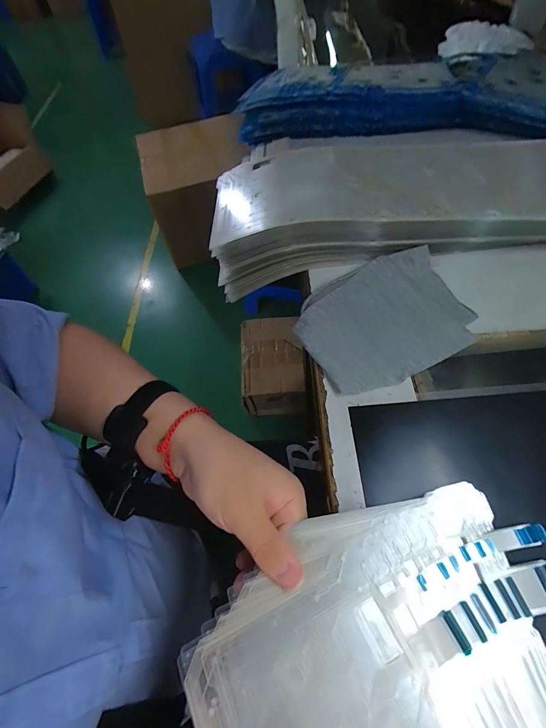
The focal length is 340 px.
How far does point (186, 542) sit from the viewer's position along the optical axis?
37.9 centimetres

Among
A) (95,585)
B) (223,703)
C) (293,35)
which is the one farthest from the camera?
(293,35)

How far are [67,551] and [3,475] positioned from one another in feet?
0.24

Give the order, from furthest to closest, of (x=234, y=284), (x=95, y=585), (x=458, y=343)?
(x=234, y=284), (x=458, y=343), (x=95, y=585)

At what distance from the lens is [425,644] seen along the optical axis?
193 mm

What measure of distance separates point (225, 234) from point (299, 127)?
0.25 metres

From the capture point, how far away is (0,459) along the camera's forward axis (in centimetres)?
20.6

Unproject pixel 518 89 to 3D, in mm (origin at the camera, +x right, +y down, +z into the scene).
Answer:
(328, -366, 454)

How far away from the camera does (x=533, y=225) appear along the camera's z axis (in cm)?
33.1

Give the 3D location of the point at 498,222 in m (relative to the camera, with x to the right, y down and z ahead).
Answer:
(0.218, -0.137, 0.328)

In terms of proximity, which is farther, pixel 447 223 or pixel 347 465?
pixel 447 223

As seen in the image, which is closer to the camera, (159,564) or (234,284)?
(159,564)

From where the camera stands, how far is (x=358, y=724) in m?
0.18

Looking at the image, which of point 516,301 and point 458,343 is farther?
point 516,301

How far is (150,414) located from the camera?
0.938 feet

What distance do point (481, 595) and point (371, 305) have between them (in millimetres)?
242

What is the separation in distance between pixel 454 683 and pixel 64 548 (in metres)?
0.25

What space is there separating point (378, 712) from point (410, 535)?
91mm

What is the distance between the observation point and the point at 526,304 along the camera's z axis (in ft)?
1.15

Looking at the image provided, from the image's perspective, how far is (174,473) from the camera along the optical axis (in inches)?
10.87

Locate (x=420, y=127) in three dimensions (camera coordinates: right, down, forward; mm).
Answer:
(213, -341, 490)

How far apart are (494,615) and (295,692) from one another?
0.404ft

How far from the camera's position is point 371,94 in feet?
1.54
